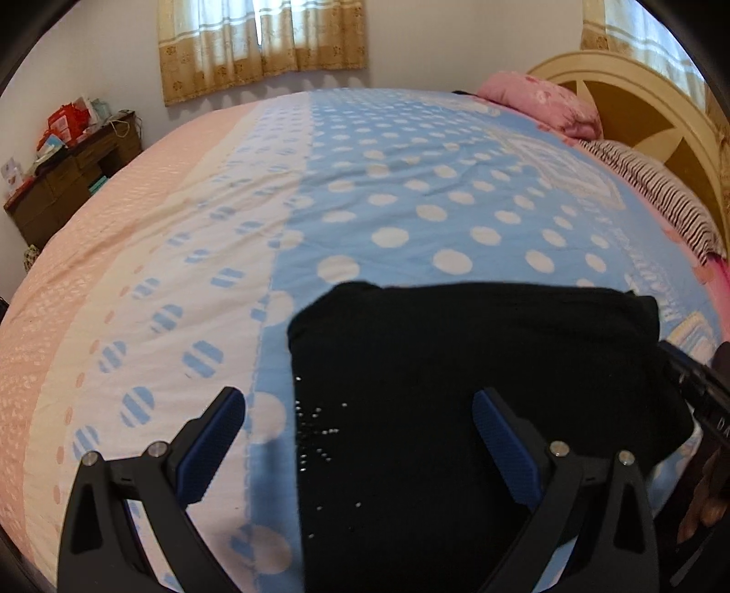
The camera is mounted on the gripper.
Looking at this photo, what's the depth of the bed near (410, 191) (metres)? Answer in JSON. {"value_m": 0.293}
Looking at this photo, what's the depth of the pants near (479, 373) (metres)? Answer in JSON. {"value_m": 0.136}
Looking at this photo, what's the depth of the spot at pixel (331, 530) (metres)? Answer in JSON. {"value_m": 0.092}
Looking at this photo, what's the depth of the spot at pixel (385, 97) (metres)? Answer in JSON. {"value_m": 0.794}
